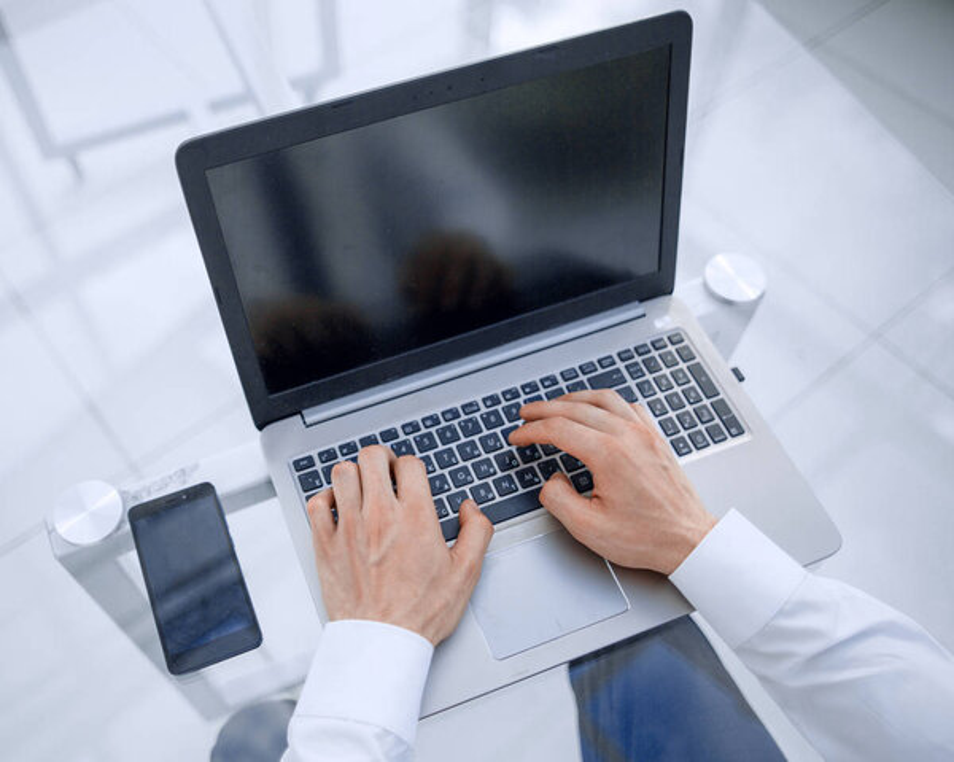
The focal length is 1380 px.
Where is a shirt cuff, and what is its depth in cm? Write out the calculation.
Pixel: (736, 578)
Endpoints: (722, 517), (752, 635)
Size in pixels = √((752 - 722)² + (635 - 517)²) = 122 px
True size ≈ 8.7 cm
Depth = focal length × true size / size in pixels = 1380 × 8.7 / 122 = 98.4 cm
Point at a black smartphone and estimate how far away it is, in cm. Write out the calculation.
Pixel: (193, 579)
Endpoints: (172, 493), (215, 662)
Size in pixels = √((215 - 172)² + (662 - 493)²) = 174 px
True size ≈ 13.6 cm
Depth = focal length × true size / size in pixels = 1380 × 13.6 / 174 = 107.9 cm
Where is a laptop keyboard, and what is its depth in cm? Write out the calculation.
Pixel: (523, 471)
Endpoints: (301, 493), (717, 388)
Size in pixels = √((717 - 301)² + (493 - 388)²) = 429 px
True size ≈ 33.5 cm
Depth = focal length × true size / size in pixels = 1380 × 33.5 / 429 = 107.8 cm
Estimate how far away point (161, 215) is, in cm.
138.9
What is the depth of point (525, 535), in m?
1.04
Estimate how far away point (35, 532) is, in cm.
118.6
